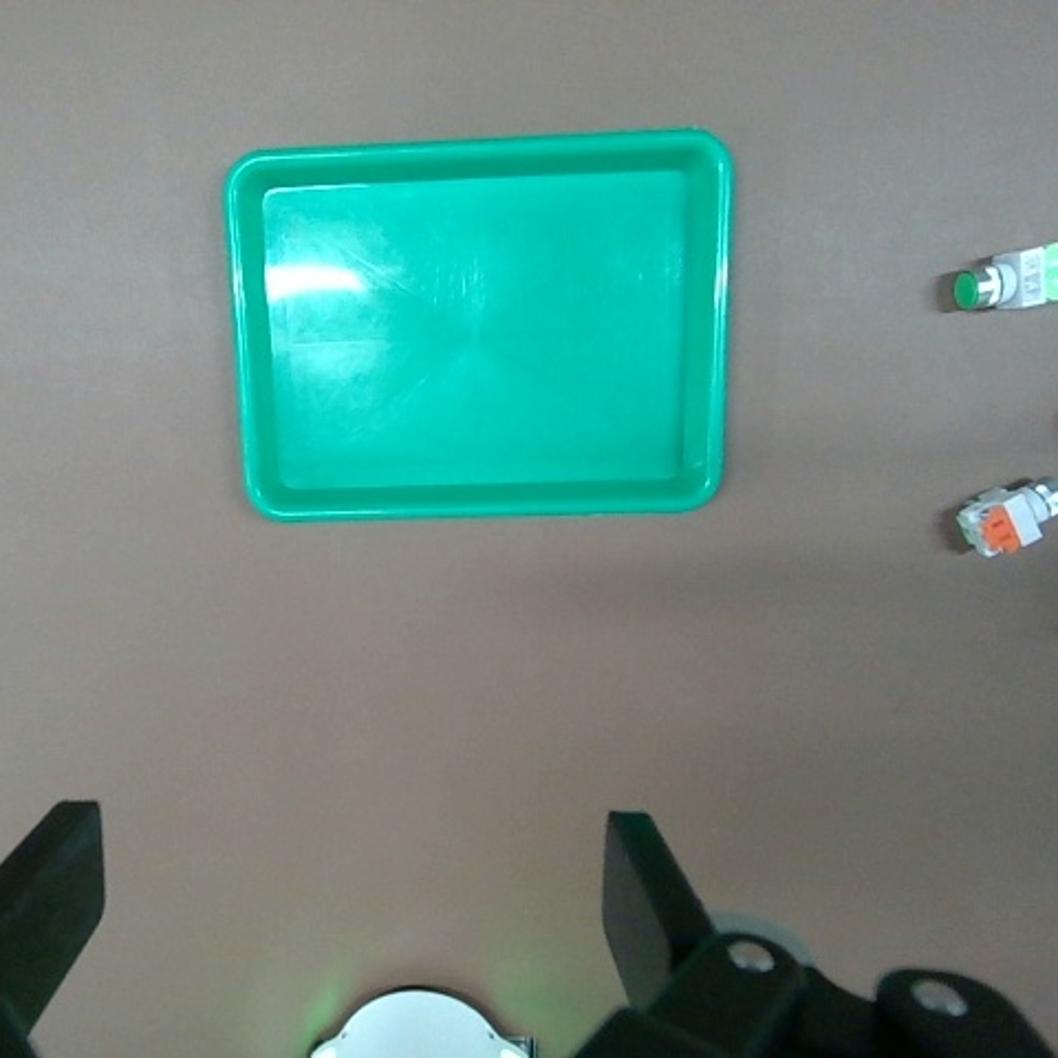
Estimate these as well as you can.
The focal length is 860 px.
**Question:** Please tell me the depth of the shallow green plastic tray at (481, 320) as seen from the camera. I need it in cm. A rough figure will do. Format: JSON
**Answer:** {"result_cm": 60}

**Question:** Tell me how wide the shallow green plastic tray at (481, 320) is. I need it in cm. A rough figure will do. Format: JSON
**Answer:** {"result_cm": 34}

